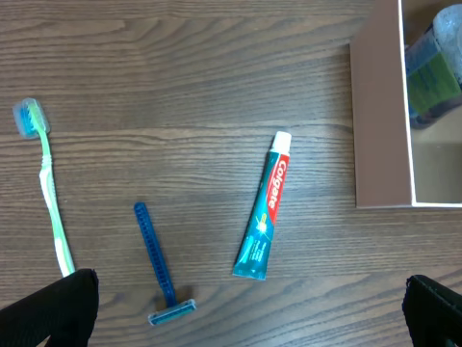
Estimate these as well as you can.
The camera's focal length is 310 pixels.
Would swinging the camera left bring the bottle @ (458, 58) closer to the middle of the image?
No.

Which side of the handle @ (159, 264) needs a block so the bottle @ (458, 58) can't slide sideways into it, right or left, from the camera's view?
Right.

Suppose someone nudged the green toothbrush @ (31, 120) closer to the gripper. In the camera's view, would it shift left or right?
Right.

Trading the positions of the toothpaste tube @ (250, 264) and the green toothbrush @ (31, 120), which of them, the toothpaste tube @ (250, 264) or the green toothbrush @ (31, 120), moves to the right?
The green toothbrush.

If this photo were mirrored horizontally, would the blue razor @ (176, 309) appear to the right or left of the toothpaste tube @ (250, 264)?
Right.

